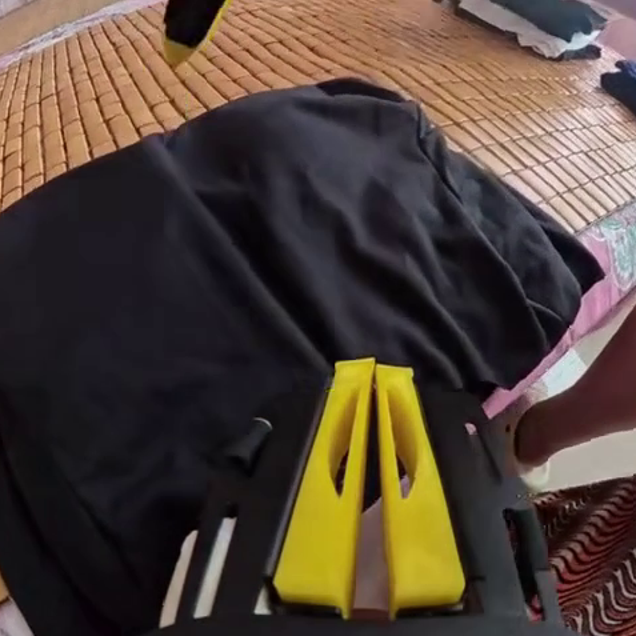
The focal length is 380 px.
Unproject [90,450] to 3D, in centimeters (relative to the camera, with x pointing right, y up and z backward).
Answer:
(-12.9, -6.8, -18.1)

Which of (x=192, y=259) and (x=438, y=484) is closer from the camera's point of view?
(x=438, y=484)

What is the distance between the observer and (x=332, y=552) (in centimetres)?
6.2

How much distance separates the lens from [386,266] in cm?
23.7

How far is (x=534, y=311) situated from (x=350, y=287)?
0.12 meters

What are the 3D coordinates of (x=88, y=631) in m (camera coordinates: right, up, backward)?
(-0.133, -0.158, -0.137)

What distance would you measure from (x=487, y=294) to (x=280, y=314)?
13.4 cm

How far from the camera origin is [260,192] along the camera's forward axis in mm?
267

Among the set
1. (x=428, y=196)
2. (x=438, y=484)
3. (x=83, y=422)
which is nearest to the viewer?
(x=438, y=484)

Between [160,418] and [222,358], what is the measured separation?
47 mm

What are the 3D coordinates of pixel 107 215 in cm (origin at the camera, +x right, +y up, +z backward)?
(-15.6, 7.7, -25.4)

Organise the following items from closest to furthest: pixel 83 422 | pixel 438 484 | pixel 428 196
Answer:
pixel 438 484, pixel 83 422, pixel 428 196

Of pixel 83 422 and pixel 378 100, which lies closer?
pixel 83 422

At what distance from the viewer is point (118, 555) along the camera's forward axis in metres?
0.16

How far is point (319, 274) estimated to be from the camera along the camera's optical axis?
0.767 ft

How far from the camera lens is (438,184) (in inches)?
10.95

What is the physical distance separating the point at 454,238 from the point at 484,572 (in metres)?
0.23

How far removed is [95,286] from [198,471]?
0.14m

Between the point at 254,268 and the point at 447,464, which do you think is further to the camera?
the point at 254,268

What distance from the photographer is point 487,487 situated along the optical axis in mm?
70

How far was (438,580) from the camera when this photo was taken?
2.12 inches

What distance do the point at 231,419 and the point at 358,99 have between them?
30.6 cm

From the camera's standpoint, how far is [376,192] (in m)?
0.27
